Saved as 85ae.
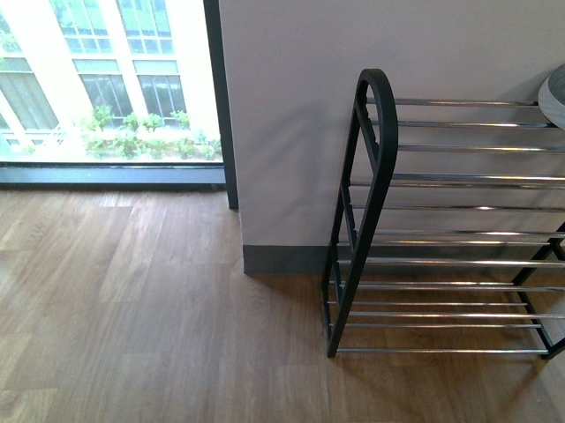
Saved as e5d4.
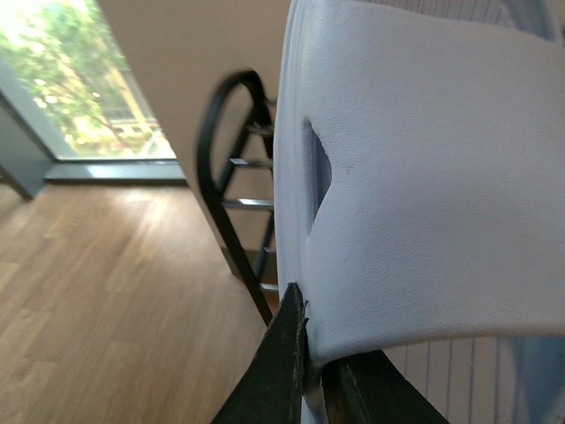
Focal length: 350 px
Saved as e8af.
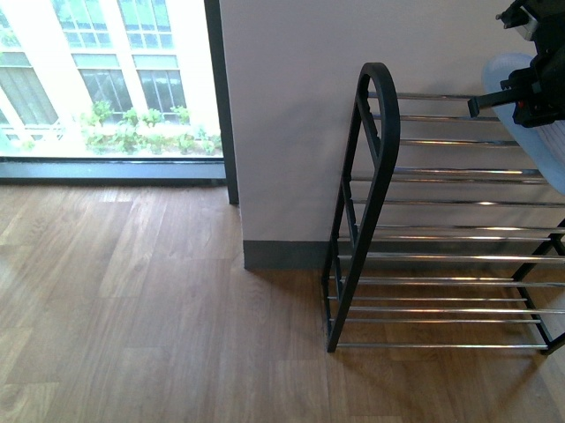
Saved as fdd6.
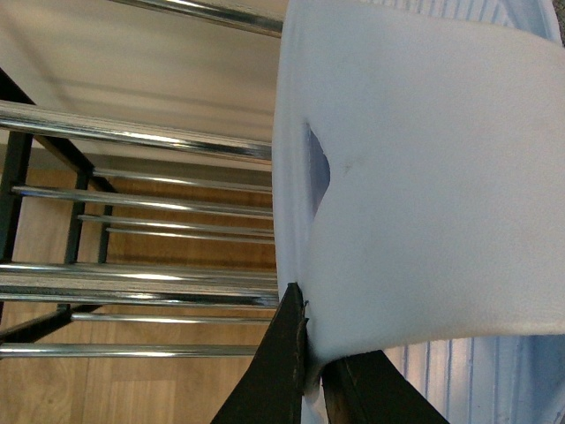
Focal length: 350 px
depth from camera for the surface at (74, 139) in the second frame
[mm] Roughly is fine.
The z-distance from the camera to the surface at (74, 139) in the second frame is 1302 millimeters.
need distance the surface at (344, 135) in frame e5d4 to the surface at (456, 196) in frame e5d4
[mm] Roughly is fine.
The 3D distance between the surface at (344, 135) in frame e5d4 and the surface at (456, 196) in frame e5d4 comes to 26 millimeters.
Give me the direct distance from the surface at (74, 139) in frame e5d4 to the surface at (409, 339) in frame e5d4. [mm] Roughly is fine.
The real-world distance between the surface at (74, 139) in frame e5d4 and the surface at (409, 339) in frame e5d4 is approximately 1509 millimeters.
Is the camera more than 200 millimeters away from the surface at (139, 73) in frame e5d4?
yes
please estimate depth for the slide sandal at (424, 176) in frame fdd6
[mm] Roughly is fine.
The estimated depth of the slide sandal at (424, 176) in frame fdd6 from the camera is 69 millimeters.
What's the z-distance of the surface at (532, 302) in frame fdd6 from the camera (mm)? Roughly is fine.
The surface at (532, 302) in frame fdd6 lies at roughly 59 millimeters from the camera.
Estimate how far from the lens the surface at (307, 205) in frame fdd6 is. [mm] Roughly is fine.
The camera's distance to the surface at (307, 205) in frame fdd6 comes out to 101 millimeters.
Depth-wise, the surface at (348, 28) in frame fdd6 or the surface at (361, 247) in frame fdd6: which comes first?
Of the surface at (348, 28) in frame fdd6 and the surface at (361, 247) in frame fdd6, the lower depth value goes to the surface at (361, 247) in frame fdd6.
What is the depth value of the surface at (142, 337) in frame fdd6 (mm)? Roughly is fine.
In camera coordinates, the surface at (142, 337) in frame fdd6 has a depth of 619 millimeters.
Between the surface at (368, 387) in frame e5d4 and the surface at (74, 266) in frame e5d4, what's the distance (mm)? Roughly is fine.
Between the surface at (368, 387) in frame e5d4 and the surface at (74, 266) in frame e5d4, the distance is 1172 millimeters.
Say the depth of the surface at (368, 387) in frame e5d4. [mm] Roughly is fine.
The scene depth at the surface at (368, 387) in frame e5d4 is 61 millimeters.
